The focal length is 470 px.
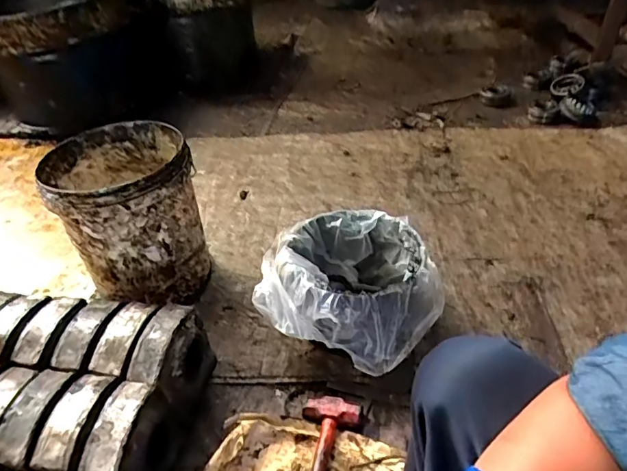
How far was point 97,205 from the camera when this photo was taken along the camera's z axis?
0.846 m

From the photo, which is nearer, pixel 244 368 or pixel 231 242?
pixel 244 368

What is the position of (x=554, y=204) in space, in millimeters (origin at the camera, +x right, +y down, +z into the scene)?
(519, -67, 1020)

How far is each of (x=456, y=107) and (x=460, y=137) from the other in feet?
0.247

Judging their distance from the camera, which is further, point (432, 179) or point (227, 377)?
point (432, 179)

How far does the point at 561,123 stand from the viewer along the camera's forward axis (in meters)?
1.094

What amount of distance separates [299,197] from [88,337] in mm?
632

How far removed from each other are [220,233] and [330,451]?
0.616m

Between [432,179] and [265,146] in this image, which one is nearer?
[432,179]

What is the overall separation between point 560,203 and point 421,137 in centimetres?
38.3

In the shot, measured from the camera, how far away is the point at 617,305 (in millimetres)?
915

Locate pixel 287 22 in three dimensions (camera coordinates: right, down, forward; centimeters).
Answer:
(-10.3, -85.2, 189.7)

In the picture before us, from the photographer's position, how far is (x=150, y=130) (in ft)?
3.429

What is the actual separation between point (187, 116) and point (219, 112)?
0.132 meters

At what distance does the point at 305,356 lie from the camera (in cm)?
93.0

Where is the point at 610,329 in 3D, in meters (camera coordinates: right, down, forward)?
(0.557, 0.177, 0.890)

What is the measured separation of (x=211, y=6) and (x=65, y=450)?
1582 mm

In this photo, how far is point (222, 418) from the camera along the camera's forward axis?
2.826ft

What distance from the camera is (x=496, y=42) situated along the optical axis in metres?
1.172

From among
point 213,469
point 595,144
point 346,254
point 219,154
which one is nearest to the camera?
point 213,469

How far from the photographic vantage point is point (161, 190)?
88.9 centimetres

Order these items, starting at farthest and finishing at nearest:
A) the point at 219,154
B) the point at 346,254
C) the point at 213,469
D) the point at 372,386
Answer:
the point at 219,154 > the point at 346,254 > the point at 372,386 > the point at 213,469

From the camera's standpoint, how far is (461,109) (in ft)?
3.935
